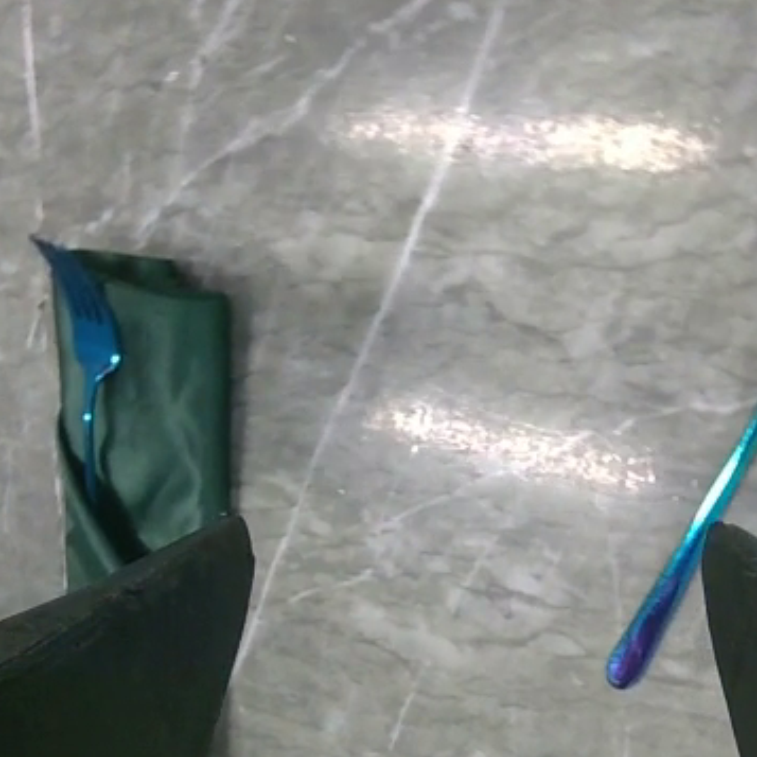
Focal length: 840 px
I want to know the distance between the gripper fingertips and the fork located at [96, 344]. Give it in millimeters.
237
